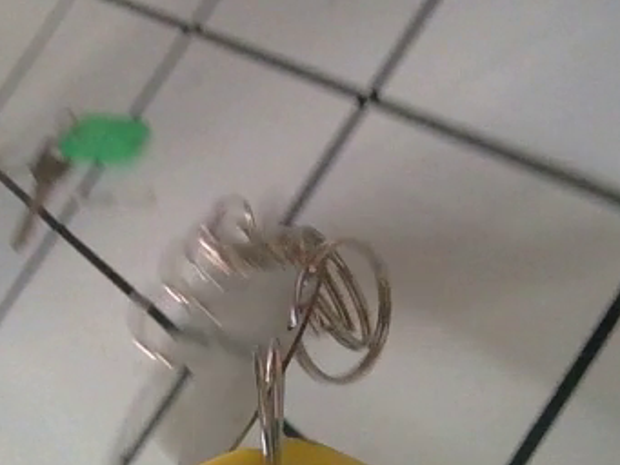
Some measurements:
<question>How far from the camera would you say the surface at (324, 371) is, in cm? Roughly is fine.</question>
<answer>Estimated at 21 cm.</answer>
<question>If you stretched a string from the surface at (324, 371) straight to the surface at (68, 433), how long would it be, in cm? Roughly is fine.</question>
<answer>Roughly 10 cm in a straight line.</answer>
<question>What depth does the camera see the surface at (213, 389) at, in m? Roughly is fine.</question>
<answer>Close to 0.22 m.</answer>
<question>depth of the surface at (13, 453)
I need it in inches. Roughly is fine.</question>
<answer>10 in, roughly.</answer>
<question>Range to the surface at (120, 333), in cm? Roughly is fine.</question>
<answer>About 25 cm.</answer>
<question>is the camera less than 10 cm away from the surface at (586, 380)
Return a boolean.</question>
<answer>False</answer>
